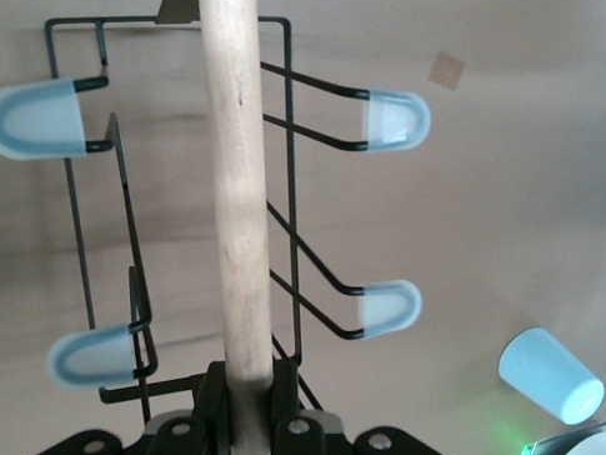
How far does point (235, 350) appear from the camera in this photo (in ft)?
0.45

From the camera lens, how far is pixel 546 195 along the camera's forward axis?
0.48m

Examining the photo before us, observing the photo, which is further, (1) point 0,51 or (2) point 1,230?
(2) point 1,230

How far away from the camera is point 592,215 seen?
1.704 feet

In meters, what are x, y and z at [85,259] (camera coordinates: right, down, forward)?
(-0.152, 0.022, 0.332)

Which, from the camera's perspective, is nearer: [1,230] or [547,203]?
[1,230]

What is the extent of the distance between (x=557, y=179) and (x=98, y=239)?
0.42m

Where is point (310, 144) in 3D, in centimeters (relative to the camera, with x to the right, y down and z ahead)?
(0.5, -6.3, 36.3)

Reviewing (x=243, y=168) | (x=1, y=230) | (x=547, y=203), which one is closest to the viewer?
(x=243, y=168)

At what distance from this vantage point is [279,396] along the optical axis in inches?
5.45

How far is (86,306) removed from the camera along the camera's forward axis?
34.6cm

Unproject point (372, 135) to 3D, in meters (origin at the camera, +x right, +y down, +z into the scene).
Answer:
(0.021, -0.028, 0.149)

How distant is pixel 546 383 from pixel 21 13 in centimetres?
53.7

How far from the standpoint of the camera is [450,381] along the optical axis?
0.54 m

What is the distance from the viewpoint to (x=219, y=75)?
0.375 ft

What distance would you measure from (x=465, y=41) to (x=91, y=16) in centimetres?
27.6

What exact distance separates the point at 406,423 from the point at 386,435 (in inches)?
18.10

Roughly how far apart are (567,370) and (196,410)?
466 millimetres

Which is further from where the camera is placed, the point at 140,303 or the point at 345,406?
the point at 345,406

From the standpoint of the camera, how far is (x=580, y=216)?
513 millimetres

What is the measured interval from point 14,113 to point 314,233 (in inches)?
11.43

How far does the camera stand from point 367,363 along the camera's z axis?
18.77 inches

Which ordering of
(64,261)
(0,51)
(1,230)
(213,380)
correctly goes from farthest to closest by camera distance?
(64,261) → (1,230) → (0,51) → (213,380)
